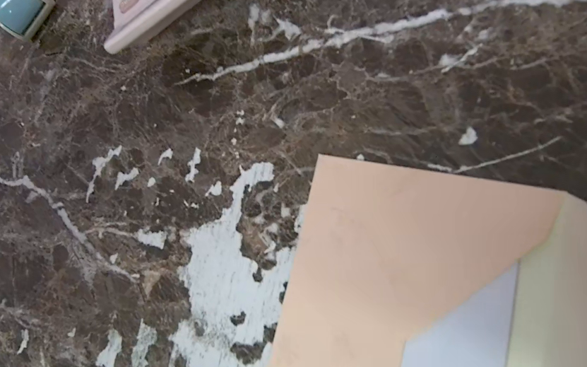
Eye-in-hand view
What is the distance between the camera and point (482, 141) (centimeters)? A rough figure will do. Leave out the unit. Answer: 22
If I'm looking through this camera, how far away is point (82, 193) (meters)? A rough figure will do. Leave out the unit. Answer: 0.33
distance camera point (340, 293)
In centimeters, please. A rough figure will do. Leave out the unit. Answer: 23
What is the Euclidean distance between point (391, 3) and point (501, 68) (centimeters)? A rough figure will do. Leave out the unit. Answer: 7
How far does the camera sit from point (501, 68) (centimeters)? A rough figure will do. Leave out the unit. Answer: 23
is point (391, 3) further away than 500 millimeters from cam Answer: No.
